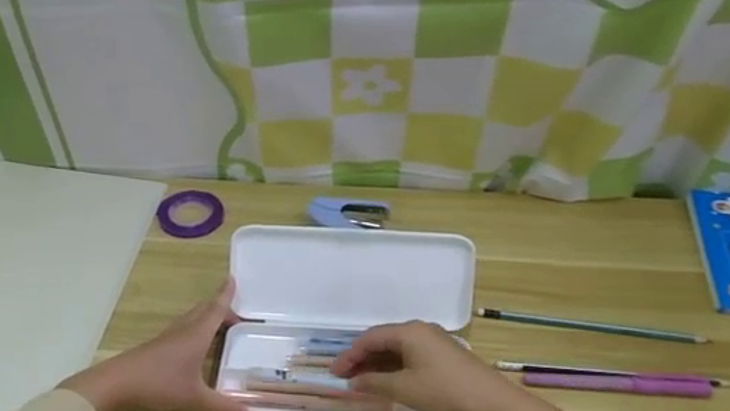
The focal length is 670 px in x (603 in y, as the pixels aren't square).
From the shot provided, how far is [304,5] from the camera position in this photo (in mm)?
565

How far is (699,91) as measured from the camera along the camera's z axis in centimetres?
67.2

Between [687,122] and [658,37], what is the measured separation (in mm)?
160

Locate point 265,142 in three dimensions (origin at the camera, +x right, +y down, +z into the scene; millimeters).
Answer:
(-102, -71, 683)

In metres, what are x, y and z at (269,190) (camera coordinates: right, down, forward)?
(-0.107, -0.019, 0.742)

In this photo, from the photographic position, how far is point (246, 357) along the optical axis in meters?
0.55

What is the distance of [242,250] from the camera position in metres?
0.57

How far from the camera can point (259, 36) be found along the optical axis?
57.7cm

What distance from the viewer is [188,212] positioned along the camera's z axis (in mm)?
673

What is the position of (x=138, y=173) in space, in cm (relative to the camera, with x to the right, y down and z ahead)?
(-25.1, -4.0, 71.9)

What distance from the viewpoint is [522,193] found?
0.74 m

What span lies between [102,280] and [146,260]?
4.7cm

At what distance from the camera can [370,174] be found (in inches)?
28.92

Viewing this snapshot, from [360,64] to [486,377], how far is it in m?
0.33

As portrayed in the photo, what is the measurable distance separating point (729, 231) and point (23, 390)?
0.67 m

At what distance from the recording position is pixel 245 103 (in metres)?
0.64

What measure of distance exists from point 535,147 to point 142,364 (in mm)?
435
